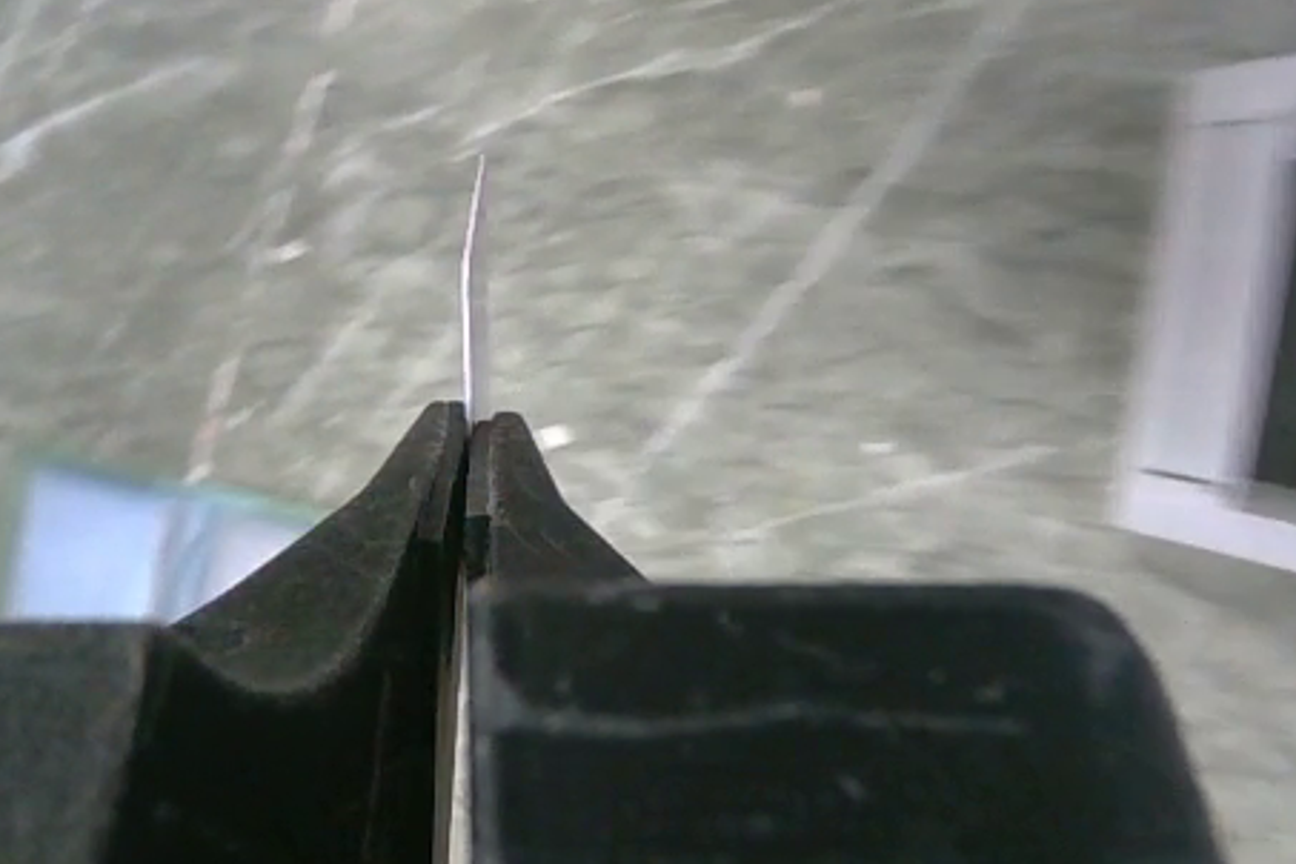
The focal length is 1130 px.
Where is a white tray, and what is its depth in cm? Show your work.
Position in the image: (1214, 336)
Edges: (1261, 61), (1261, 562)
Span in pixels = 562 - 61 = 501 px
Real span ≈ 12.0 cm
Distance = focal length × real span / span in pixels = 1130 × 12.0 / 501 = 27.1 cm
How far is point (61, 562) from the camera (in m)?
0.391
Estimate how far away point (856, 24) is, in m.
0.345
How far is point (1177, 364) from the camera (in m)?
0.284
